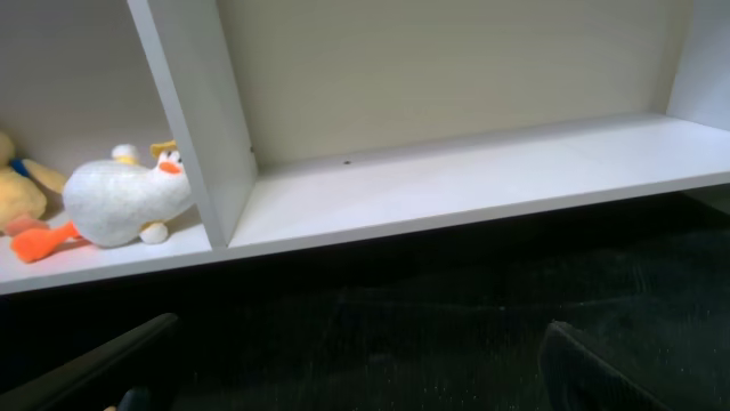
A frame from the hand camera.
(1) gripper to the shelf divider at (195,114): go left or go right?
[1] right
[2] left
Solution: 2
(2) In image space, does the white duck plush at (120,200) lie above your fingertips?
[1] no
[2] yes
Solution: 2
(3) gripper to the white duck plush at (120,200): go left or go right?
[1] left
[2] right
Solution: 1
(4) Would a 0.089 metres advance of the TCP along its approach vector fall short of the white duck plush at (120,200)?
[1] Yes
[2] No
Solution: 1
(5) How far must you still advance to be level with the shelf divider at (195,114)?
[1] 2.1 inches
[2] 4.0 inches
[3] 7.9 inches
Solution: 3
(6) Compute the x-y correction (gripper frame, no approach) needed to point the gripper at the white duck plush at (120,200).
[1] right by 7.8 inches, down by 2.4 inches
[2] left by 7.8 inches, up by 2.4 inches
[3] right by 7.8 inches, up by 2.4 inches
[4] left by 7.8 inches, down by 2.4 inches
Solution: 4
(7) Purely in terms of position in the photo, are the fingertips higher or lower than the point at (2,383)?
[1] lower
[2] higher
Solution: 2
